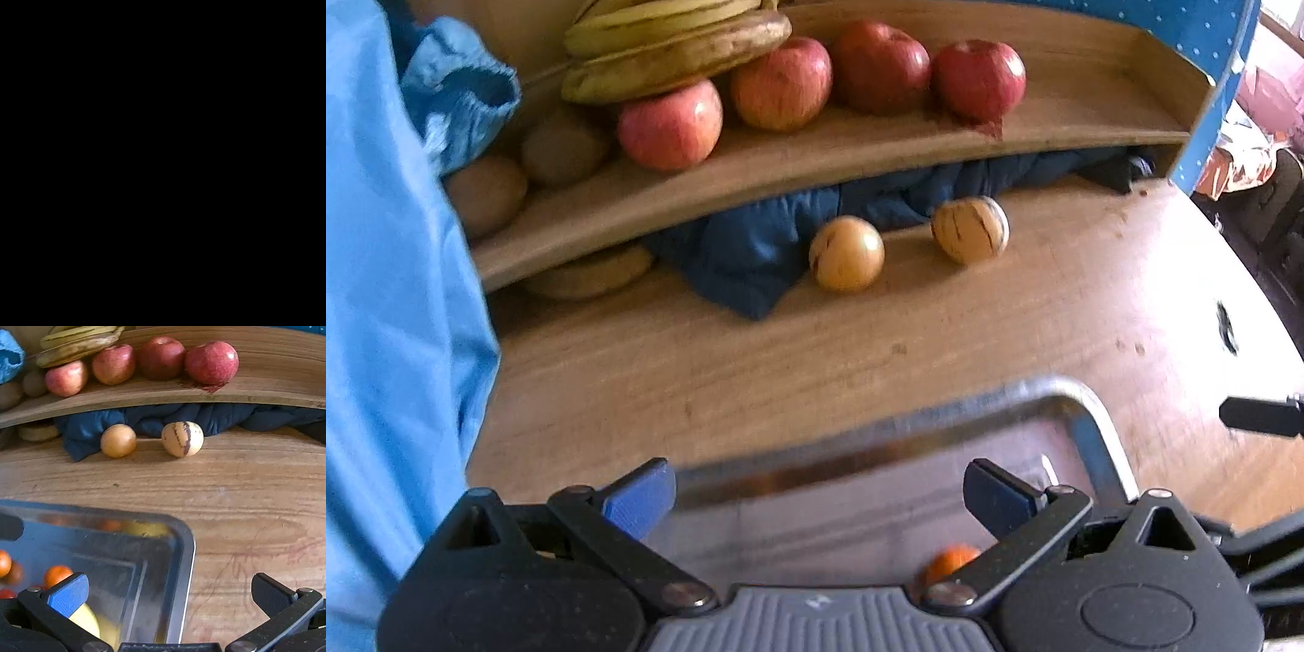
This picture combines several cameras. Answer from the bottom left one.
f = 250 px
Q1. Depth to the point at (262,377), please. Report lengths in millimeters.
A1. approximately 321 mm

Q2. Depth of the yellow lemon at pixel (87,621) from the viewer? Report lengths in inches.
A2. approximately 6.4 in

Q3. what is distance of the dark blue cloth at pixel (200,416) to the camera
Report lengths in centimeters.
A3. approximately 33.9 cm

